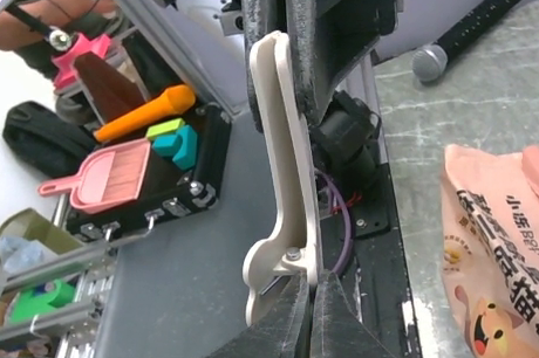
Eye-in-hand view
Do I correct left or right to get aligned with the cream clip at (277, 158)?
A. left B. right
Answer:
A
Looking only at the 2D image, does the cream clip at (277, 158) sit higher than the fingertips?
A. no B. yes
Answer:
B
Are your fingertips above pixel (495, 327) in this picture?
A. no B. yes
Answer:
B
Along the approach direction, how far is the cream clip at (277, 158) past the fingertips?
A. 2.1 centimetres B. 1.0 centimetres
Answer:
A
